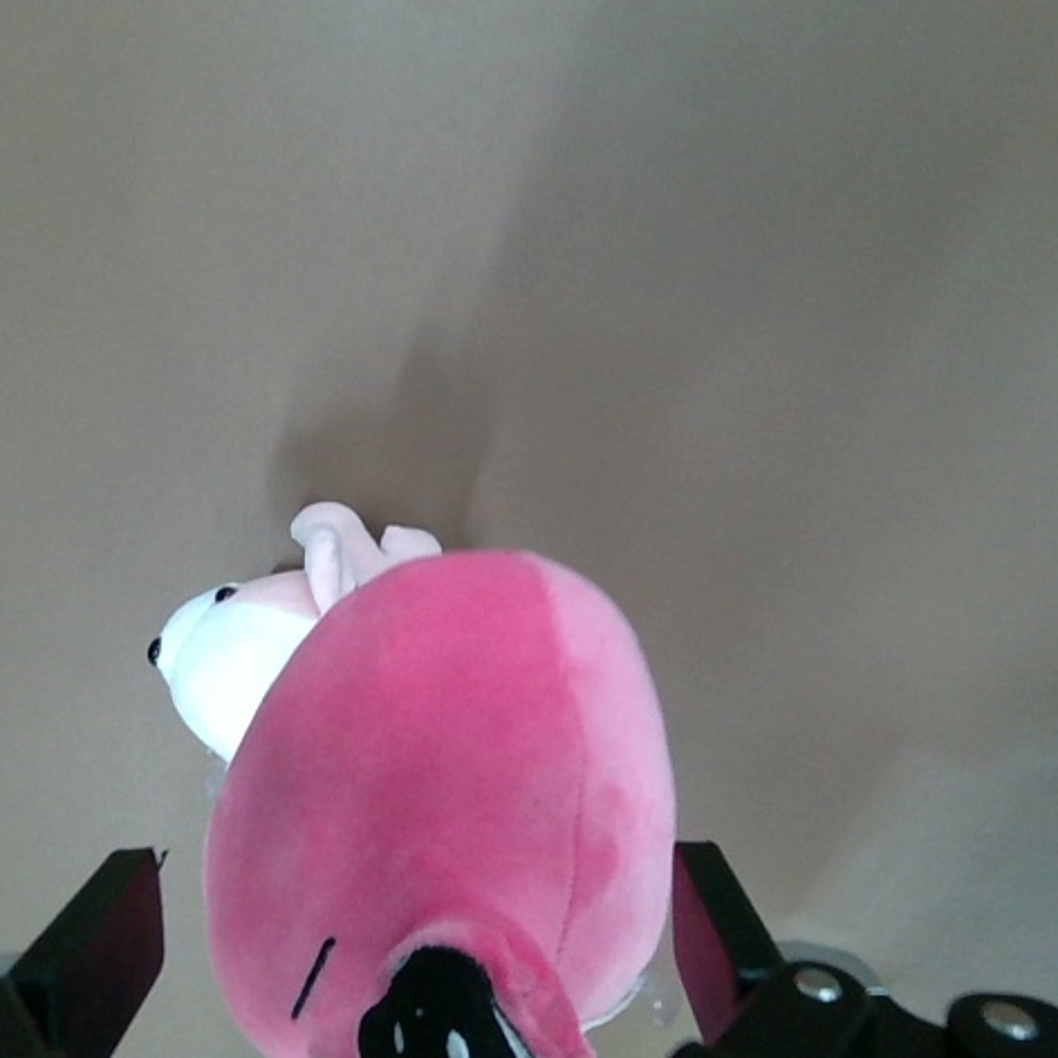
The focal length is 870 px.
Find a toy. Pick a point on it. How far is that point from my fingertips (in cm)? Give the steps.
Where the fingertips would meet: pixel (416, 857), depth ≈ 16.4 cm
Toy: pixel (440, 839), depth ≈ 17.4 cm
Ahead = object depth − fingertip depth = 17.4 − 16.4 = 1.0 cm
Right of the fingertips ≈ 0.4 cm
Down from the fingertips ≈ 0.0 cm
Straight-line distance = √(ahead² + right² + down²) = √(1.0² + 0.4² + 0.0²) = 1.1 cm
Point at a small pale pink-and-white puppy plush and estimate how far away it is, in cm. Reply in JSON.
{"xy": [227, 644], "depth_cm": 40.2}
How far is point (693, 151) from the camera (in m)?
0.467
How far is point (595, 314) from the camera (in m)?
0.498
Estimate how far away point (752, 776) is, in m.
0.618
